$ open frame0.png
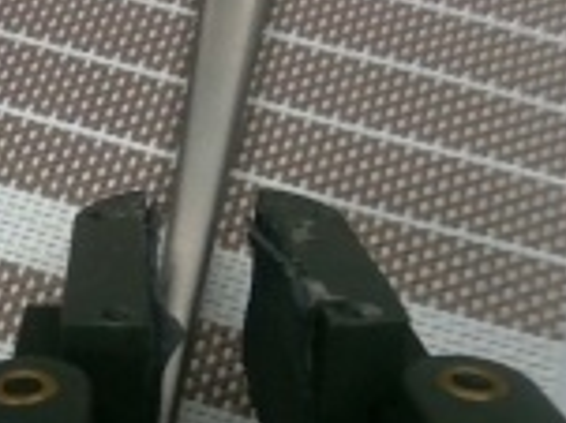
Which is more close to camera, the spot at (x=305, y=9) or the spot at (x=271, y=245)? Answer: spot at (x=271, y=245)
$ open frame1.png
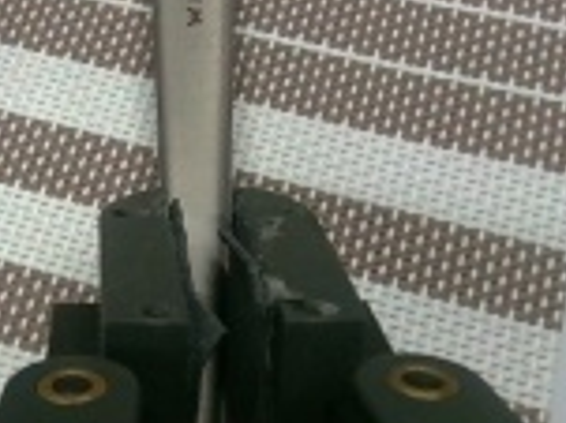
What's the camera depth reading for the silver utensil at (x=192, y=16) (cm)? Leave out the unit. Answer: 11.3
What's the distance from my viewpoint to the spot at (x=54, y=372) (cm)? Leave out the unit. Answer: 7.0
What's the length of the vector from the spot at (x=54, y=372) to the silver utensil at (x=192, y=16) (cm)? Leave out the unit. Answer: 6.0
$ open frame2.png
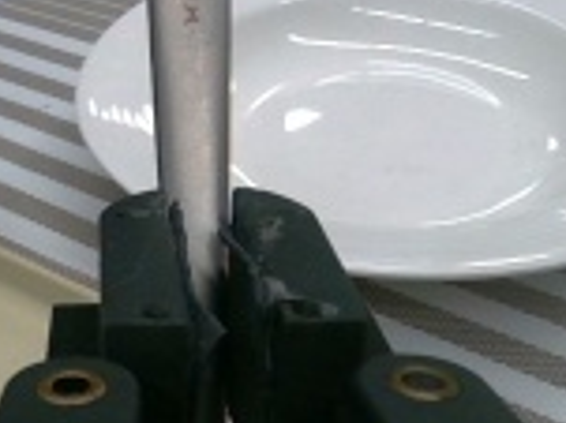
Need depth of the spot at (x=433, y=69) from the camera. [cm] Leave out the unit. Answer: 34.1
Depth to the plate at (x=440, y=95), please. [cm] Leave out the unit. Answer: 32.9
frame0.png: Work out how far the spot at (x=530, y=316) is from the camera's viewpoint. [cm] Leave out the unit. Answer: 12.2
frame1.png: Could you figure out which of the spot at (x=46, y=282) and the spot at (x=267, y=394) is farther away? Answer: spot at (x=46, y=282)
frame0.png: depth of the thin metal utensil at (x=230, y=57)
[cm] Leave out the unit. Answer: 12.3
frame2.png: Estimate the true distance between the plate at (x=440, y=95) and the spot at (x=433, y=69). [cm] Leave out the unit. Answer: 1.7
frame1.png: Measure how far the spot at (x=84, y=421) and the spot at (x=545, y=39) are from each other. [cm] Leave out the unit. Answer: 9.9
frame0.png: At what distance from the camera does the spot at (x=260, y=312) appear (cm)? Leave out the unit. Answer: 9.5
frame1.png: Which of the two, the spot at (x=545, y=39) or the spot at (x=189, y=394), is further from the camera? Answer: spot at (x=545, y=39)
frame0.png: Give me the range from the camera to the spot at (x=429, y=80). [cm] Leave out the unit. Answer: 13.6
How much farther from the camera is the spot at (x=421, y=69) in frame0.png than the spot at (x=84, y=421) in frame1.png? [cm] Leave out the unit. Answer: 7.2
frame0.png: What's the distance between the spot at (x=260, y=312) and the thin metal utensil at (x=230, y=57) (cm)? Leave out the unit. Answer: 4.4
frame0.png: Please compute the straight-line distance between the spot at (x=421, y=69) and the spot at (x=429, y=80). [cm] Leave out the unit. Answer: 0.2
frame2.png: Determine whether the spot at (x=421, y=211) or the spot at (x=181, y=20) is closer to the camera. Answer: spot at (x=181, y=20)
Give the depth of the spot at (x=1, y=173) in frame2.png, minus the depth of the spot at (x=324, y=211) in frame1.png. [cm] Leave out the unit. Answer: 18.1
